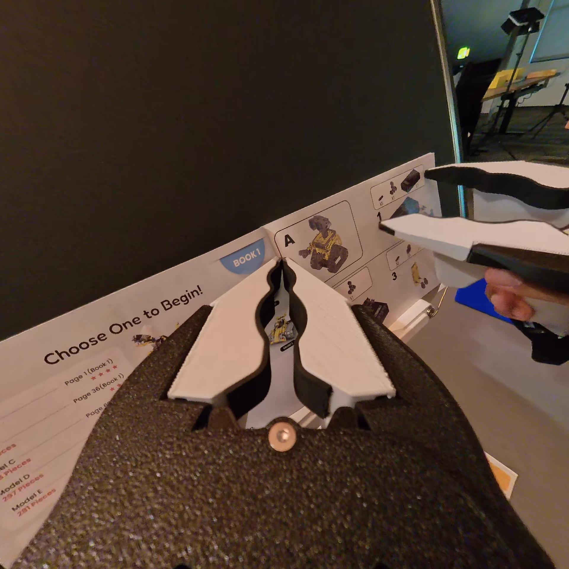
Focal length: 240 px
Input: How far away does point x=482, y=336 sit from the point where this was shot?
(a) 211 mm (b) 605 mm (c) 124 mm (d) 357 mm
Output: d
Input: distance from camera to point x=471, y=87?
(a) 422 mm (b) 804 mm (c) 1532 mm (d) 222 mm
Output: c
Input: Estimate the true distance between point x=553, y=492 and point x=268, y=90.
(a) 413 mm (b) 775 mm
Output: a
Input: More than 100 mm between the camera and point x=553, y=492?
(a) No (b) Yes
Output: b
